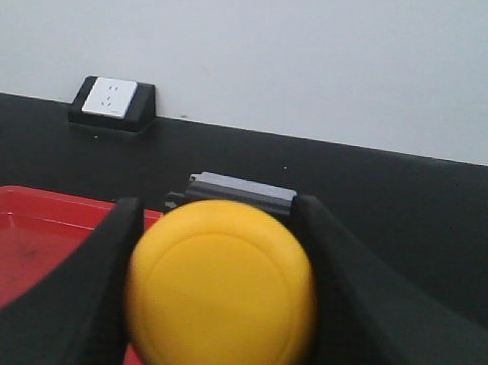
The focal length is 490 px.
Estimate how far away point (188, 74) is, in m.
0.945
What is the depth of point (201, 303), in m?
0.094
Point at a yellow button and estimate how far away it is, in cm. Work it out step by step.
Pixel: (220, 284)
Edge pixels: (127, 282), (313, 282)
Apparent span = 313 - 127 = 186 px
Real span ≈ 3.8 cm
Distance from the camera = focal length × real span / apparent span = 490 × 3.8 / 186 = 10.0 cm
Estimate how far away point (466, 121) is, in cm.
84.2
